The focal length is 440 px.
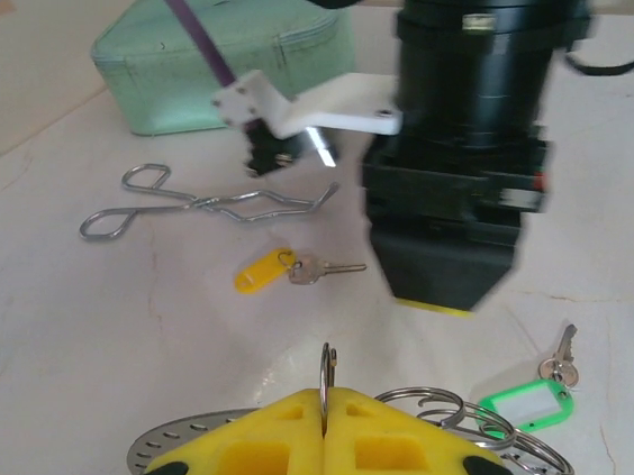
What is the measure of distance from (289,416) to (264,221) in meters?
0.28

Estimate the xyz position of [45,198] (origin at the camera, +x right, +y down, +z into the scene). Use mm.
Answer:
(-269, -39, 436)

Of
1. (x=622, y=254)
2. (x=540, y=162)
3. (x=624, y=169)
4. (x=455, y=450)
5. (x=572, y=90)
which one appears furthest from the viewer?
(x=572, y=90)

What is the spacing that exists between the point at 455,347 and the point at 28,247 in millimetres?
361

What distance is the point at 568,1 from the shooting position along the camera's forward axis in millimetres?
139

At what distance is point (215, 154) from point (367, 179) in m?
0.31

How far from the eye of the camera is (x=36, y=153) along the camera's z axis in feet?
1.66

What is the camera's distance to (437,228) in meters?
0.17

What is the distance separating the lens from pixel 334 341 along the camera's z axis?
0.27 meters

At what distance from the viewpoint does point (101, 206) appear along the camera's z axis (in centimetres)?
40.9

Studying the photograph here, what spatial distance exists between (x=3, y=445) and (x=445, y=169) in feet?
0.95

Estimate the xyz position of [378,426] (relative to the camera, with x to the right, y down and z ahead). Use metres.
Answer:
(0.010, 0.031, 0.073)

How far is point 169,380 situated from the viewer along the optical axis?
26.8 centimetres

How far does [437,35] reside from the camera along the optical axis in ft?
0.47

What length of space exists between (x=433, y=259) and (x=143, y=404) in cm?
19.4

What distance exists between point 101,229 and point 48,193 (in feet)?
0.34

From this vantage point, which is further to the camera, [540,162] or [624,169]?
[624,169]

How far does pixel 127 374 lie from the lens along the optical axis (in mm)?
276

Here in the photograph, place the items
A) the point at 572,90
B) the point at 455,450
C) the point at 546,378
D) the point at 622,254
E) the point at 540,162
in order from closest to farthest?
the point at 455,450 → the point at 540,162 → the point at 546,378 → the point at 622,254 → the point at 572,90

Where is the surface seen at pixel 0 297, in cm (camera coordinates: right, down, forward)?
(-25.0, 4.7, 34.5)

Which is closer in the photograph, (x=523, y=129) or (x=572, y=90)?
(x=523, y=129)

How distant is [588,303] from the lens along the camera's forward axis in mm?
258

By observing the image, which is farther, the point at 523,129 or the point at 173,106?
the point at 173,106
